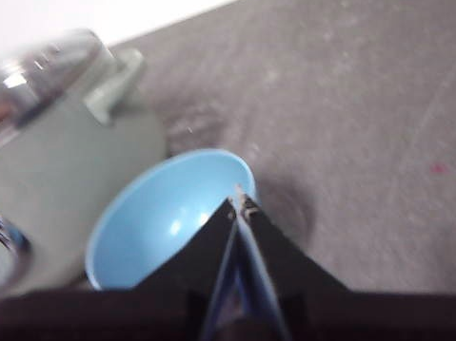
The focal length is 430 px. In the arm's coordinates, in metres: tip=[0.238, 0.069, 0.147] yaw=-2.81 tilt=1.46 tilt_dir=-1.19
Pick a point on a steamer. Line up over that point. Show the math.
Steamer: at (42, 174)
Going straight down, the gripper lands: below the image
Gap right in the image ~ -0.157 m
Gap up in the image ~ 0.139 m
Image right, in the arm's axes = (cos(yaw), sin(yaw)) = (cos(-2.81), sin(-2.81)) = (-0.946, -0.326)
Image up, in the arm's axes = (-sin(yaw), cos(yaw)) = (0.326, -0.946)
Move = gap right * image right + gap up * image up = -0.157 * (-0.946, -0.326) + 0.139 * (0.326, -0.946) = (0.194, -0.080) m
Goal = tip + move = (0.238, 0.069) + (0.194, -0.080) = (0.432, -0.011) m
Distance to move = sqrt(0.194**2 + (-0.080)**2) = 0.210 m
Lined up already (within 0.02 m)? 0.210 >= 0.02, so no
